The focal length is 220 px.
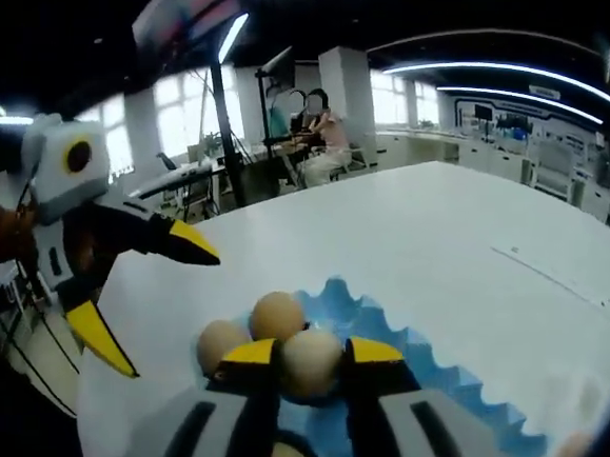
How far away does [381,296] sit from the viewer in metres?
0.21

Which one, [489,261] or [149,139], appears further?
[149,139]

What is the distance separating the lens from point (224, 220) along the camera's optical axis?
461 millimetres

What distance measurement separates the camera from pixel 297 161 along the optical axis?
207.9 centimetres

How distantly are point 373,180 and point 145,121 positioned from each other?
173.91 inches

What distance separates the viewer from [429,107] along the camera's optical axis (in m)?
4.87

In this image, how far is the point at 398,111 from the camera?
4808 millimetres

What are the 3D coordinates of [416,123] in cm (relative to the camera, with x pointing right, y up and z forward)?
(303.8, 292.8, 505.0)

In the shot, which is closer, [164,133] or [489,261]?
[489,261]

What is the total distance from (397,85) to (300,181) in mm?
4883

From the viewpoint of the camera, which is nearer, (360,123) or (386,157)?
(386,157)

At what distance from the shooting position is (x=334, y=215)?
1.354 ft

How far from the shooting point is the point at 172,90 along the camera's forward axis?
9.813ft

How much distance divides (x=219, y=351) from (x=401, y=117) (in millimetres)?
6192

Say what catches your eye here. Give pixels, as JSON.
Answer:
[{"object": "blue egg tray", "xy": [415, 372]}]

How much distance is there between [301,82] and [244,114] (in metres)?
1.48

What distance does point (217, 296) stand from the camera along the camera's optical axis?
242 mm

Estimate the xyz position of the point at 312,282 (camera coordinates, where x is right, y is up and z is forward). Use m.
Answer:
(0.008, -0.062, 0.248)
